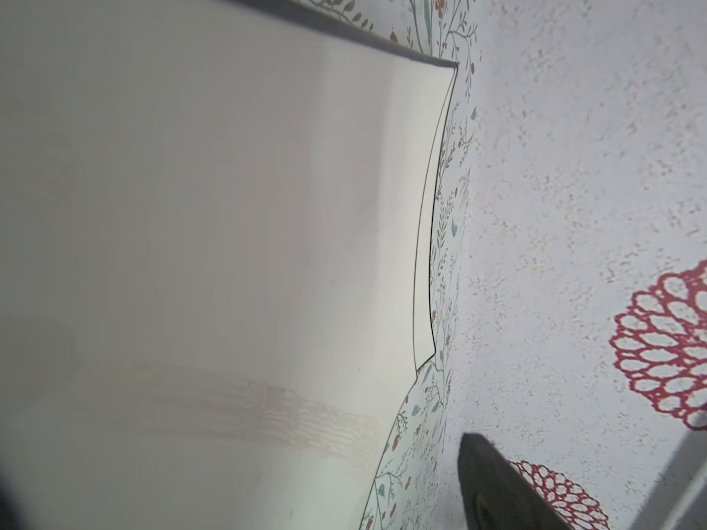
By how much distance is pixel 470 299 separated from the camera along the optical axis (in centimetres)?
48.9

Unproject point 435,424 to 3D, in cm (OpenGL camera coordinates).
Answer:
(11.7, -21.5, -48.5)

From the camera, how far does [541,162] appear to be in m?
0.368

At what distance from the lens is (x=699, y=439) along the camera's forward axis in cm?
39.8

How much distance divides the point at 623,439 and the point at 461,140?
433mm

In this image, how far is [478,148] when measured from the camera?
1.296ft

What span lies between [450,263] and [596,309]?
18.8cm

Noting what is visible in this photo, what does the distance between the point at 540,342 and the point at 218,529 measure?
0.476m

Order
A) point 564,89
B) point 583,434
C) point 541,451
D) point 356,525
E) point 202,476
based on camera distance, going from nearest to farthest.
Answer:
1. point 202,476
2. point 356,525
3. point 564,89
4. point 583,434
5. point 541,451

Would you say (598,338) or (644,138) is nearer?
(644,138)

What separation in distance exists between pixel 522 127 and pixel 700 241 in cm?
19.2

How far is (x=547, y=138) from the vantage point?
35.6cm

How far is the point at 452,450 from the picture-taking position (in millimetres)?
648

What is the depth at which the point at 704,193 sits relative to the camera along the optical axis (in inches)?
12.17

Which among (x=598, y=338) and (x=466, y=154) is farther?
(x=598, y=338)

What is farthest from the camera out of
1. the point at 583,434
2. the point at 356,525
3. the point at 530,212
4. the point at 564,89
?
the point at 583,434

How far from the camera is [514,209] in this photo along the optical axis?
405mm

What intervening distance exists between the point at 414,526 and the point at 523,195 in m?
0.473

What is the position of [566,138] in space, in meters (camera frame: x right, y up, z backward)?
(0.219, 0.122, -0.347)

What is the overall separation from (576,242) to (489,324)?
0.159 meters

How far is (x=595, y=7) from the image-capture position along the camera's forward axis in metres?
0.297

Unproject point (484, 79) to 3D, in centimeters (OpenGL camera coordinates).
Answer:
(13.4, 17.9, -34.5)

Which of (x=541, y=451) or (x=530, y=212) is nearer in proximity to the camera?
(x=530, y=212)
